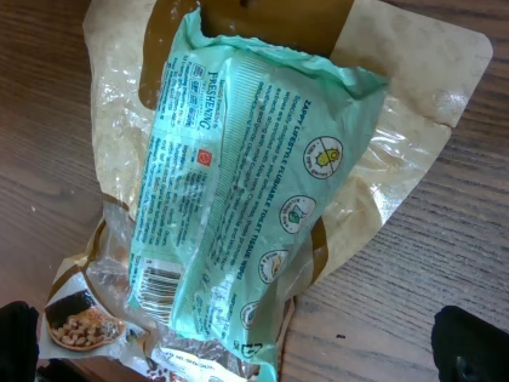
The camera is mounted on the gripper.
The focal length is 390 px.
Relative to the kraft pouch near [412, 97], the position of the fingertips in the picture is lower.
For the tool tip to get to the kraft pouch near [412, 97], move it 5 centimeters right, 4 centimeters up and 5 centimeters forward.
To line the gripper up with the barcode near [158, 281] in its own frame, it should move 3 centimeters left and 3 centimeters down.
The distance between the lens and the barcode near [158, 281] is 15 centimeters.
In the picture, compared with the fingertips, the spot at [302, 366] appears lower.
